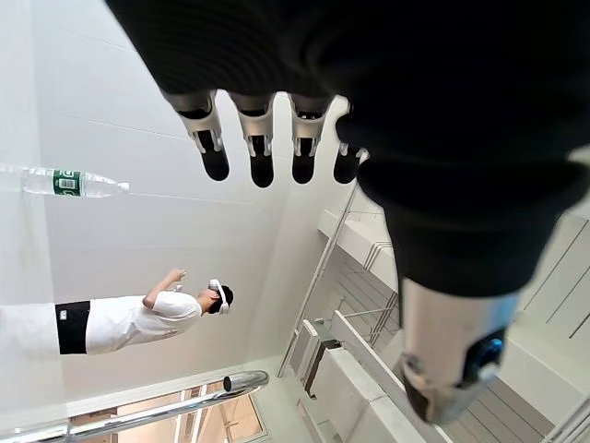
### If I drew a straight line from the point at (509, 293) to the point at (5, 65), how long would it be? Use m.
0.715m.

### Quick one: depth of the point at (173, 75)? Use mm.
75mm.

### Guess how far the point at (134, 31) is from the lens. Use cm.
6.3cm.

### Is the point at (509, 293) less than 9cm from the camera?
Yes.

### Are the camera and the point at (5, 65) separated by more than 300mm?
Yes.

